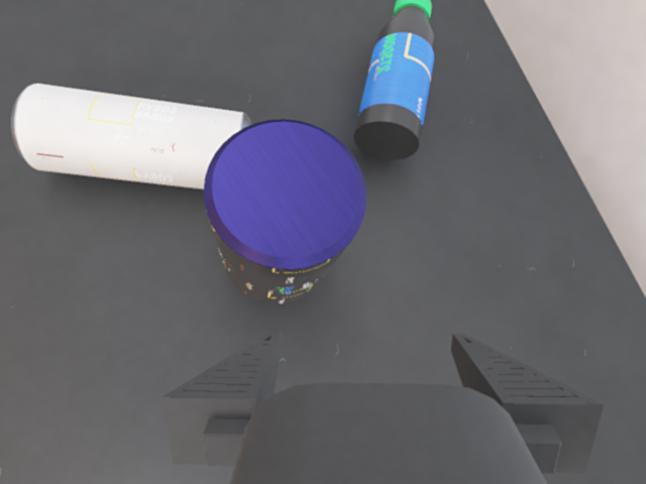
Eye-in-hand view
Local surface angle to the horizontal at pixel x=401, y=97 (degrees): 1
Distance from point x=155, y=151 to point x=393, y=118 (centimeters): 15
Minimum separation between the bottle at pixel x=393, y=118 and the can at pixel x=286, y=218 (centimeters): 6
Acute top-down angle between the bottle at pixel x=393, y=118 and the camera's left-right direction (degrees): 77
